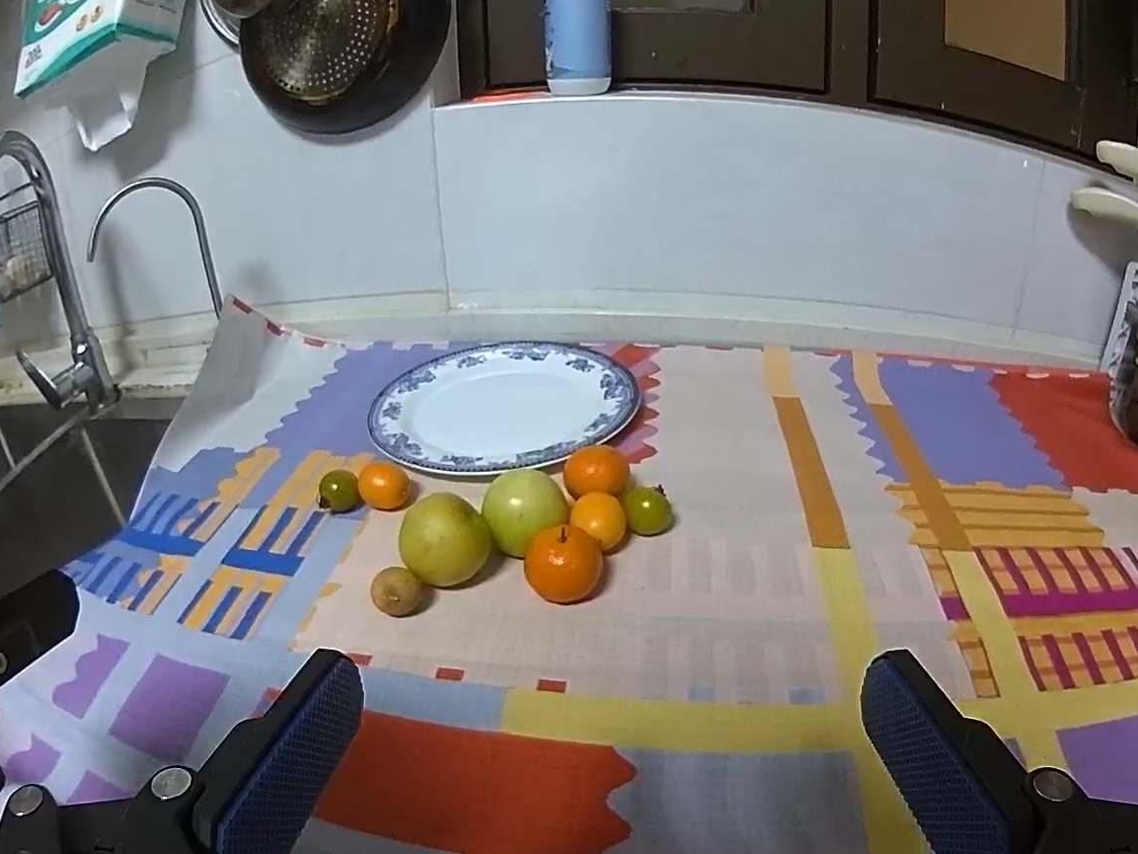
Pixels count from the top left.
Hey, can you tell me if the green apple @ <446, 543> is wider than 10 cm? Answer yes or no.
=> No.
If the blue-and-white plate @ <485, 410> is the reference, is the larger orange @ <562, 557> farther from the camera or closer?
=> Closer.
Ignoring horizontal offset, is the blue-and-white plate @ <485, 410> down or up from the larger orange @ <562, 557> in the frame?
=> Up.
